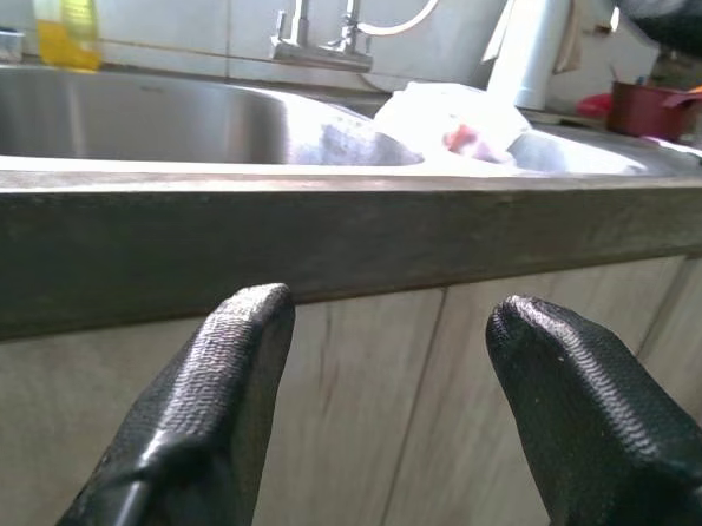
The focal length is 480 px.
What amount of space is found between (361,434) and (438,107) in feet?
1.232

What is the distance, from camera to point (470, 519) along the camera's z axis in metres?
0.675

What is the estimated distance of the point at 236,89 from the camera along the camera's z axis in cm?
71.6

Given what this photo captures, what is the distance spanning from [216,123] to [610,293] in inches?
23.11

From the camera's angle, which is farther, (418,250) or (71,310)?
(418,250)

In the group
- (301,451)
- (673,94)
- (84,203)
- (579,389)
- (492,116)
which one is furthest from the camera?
(673,94)

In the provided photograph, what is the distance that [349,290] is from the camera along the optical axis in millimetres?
343

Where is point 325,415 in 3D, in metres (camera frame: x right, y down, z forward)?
(-0.023, 0.136, 0.426)

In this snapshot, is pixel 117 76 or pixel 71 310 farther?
pixel 117 76

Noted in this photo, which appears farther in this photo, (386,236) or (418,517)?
(418,517)

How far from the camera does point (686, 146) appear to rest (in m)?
0.879

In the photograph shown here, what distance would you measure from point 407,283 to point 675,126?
80.7 centimetres

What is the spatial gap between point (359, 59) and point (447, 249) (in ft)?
1.590

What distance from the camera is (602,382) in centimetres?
6.6

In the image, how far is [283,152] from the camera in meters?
0.733

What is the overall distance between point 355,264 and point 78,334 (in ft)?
0.575

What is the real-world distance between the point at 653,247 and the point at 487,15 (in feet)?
2.031

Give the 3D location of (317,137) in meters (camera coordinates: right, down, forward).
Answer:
(-0.047, -0.180, 0.687)

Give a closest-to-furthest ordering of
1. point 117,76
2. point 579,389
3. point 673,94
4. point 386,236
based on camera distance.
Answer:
point 579,389 < point 386,236 < point 117,76 < point 673,94

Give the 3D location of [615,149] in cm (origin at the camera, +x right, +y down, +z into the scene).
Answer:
(40.2, -17.3, 72.0)

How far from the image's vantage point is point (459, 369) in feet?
1.585

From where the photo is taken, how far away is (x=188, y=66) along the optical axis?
2.414ft

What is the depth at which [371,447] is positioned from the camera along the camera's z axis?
48.0 centimetres
